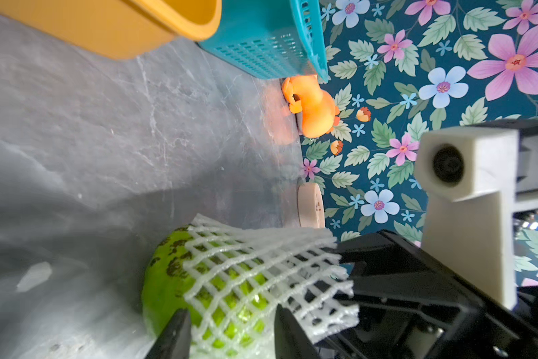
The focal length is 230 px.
Question: How far does the TCP still need to travel forward to reach the level of the basket seen at (271,21)?
A. 0.29 m
B. 0.99 m
C. 0.16 m
D. 0.54 m
Answer: C

Question: The basket seen at (271,21): left or right of the hand?
A. right
B. left
Answer: A

Question: How much should the hand move up or down, in its own frame, to line up with the basket seen at (271,21)?
A. 0.12 m down
B. 0.12 m up
Answer: B

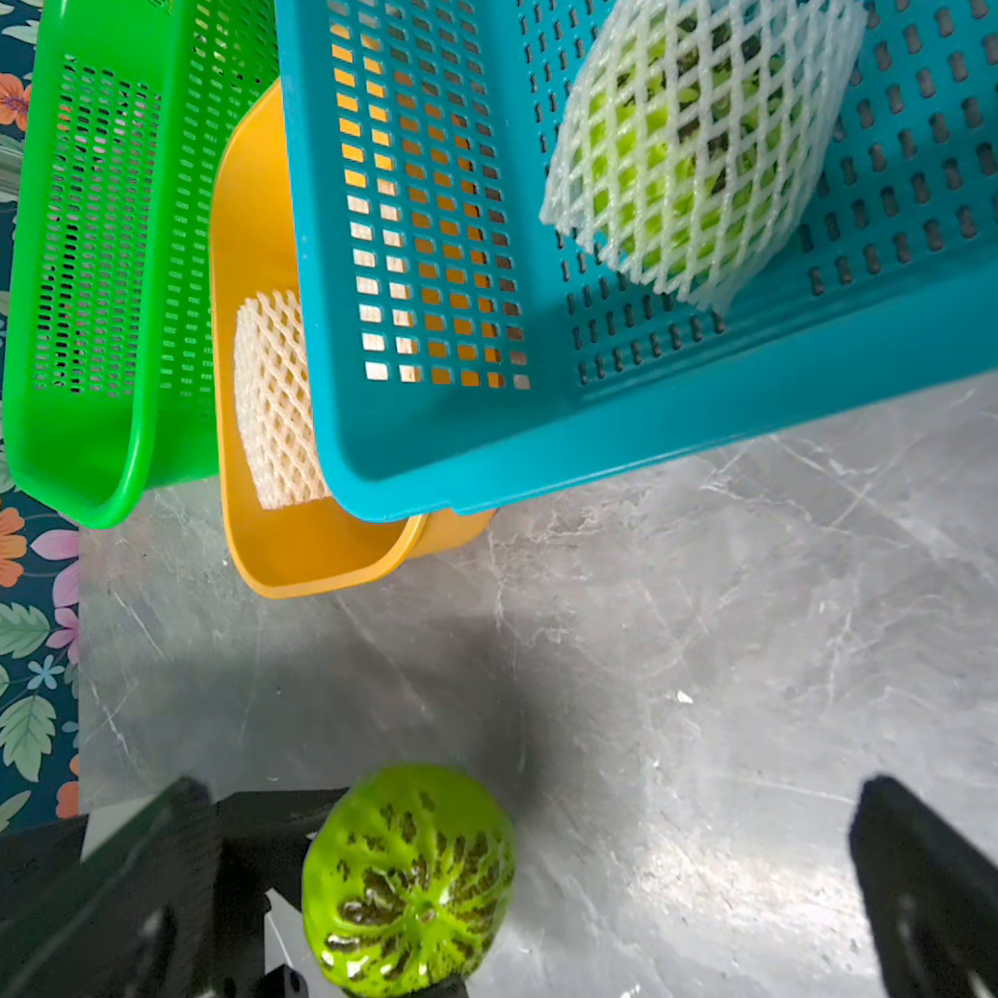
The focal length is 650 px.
Question: How far does the TCP still need to travel forward to reach the level of the yellow tray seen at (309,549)?
A. 0.06 m
B. 0.12 m
C. 0.03 m
D. 0.23 m
Answer: D

Question: The yellow tray: left or right of the hand?
A. left
B. right
Answer: A

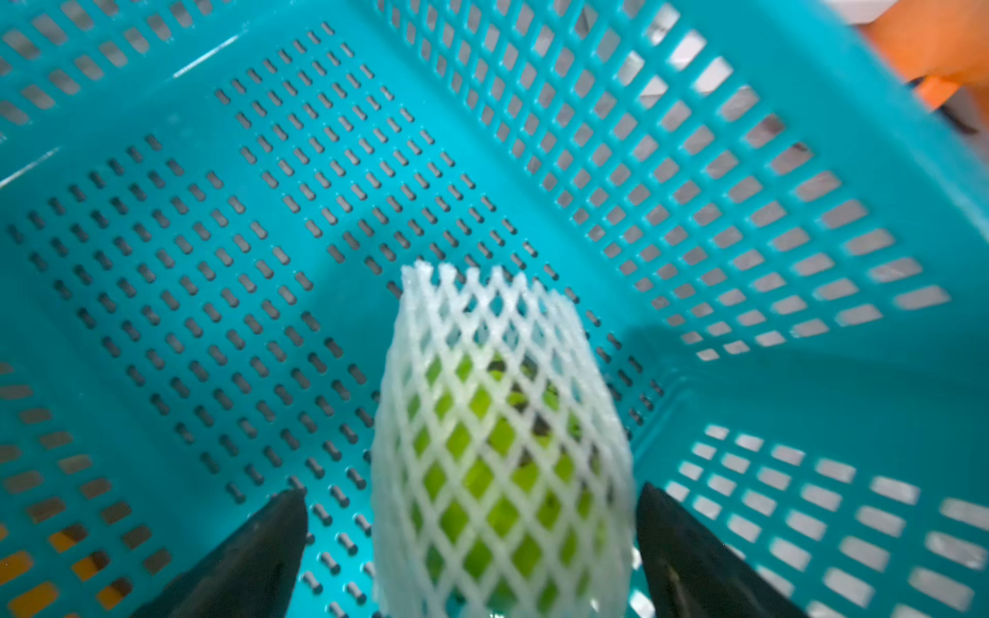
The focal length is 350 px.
Question: How far does the TCP still need to travel forward to reach the level of the blue basket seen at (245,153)?
A. 0.08 m
B. 0.05 m
C. 0.12 m
Answer: C

Question: The blue basket: left or right of the hand?
A. right
B. left
Answer: B

